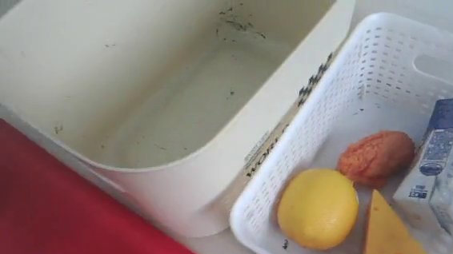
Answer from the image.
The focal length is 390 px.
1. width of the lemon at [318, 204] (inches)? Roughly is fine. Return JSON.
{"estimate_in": 2}
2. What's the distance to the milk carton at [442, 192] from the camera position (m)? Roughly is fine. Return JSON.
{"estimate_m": 0.27}
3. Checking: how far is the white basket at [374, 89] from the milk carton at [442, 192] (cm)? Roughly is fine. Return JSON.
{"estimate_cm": 14}
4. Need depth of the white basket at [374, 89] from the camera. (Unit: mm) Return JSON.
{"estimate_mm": 371}
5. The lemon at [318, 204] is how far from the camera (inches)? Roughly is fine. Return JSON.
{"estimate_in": 11}
